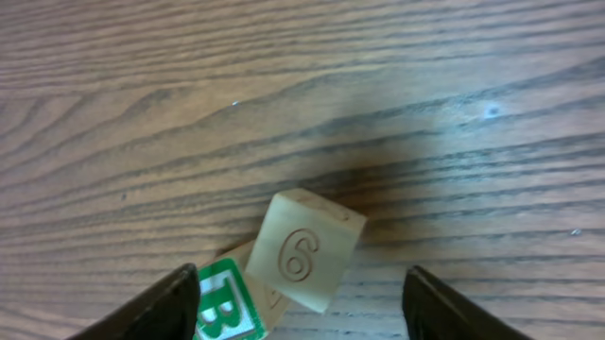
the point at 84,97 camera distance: 162 mm
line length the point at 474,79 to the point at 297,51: 69 mm
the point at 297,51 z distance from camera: 129 mm
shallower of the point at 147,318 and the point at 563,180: the point at 147,318
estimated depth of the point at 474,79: 110 mm
